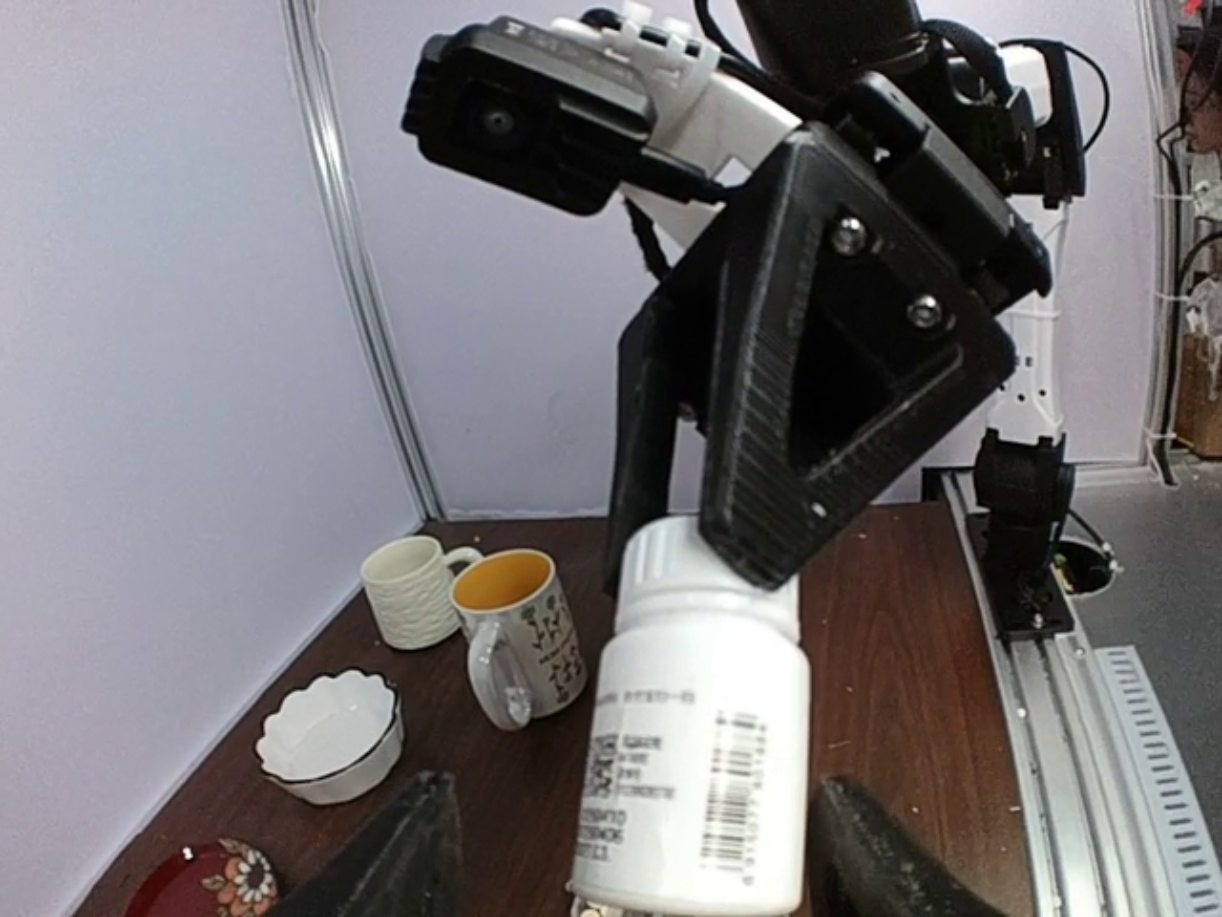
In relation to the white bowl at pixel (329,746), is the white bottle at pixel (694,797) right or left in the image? Right
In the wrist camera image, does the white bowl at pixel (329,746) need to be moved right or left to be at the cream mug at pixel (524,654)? Right
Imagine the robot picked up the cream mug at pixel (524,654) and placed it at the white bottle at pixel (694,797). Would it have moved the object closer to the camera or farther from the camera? Closer
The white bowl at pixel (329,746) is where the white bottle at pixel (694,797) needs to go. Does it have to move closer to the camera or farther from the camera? Farther
